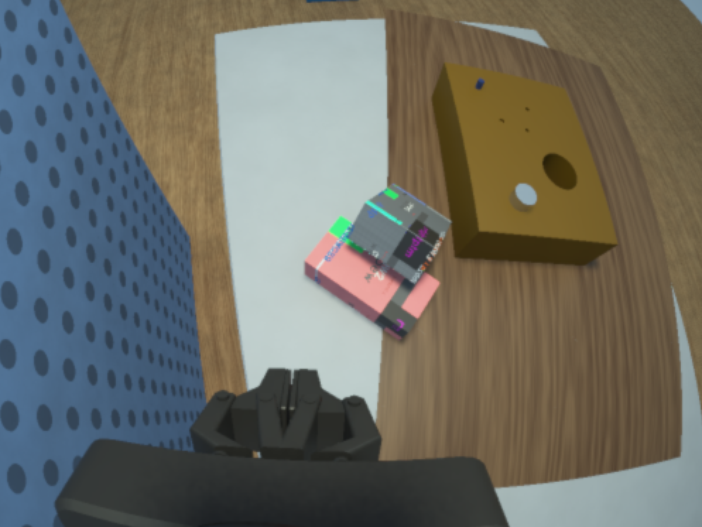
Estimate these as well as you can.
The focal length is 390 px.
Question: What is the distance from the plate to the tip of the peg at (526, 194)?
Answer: 1.3 cm

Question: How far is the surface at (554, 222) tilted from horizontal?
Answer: 0°

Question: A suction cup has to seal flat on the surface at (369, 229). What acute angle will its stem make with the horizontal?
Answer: 40°

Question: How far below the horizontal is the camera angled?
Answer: 68°

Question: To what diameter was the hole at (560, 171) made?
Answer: 4.4 cm

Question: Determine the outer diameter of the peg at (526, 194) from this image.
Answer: 2.2 cm

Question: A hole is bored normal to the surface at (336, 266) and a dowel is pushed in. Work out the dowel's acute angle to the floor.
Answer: 90°

